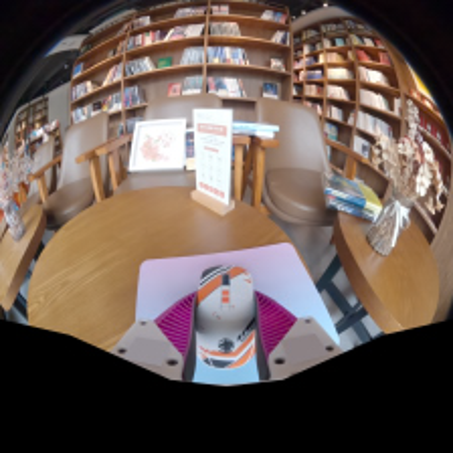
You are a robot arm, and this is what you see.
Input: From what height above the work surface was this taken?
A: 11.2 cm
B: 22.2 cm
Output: B: 22.2 cm
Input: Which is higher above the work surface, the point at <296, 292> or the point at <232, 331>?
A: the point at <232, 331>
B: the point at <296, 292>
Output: A: the point at <232, 331>
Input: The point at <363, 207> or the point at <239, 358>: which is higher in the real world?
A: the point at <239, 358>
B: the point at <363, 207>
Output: A: the point at <239, 358>
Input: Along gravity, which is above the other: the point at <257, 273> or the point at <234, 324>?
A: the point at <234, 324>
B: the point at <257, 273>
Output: A: the point at <234, 324>
